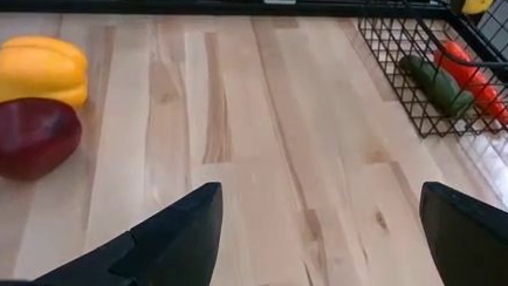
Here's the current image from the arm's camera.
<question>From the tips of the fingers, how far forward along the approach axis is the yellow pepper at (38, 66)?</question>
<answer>25.1cm.</answer>
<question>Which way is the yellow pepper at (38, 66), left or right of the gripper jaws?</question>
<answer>Left.</answer>
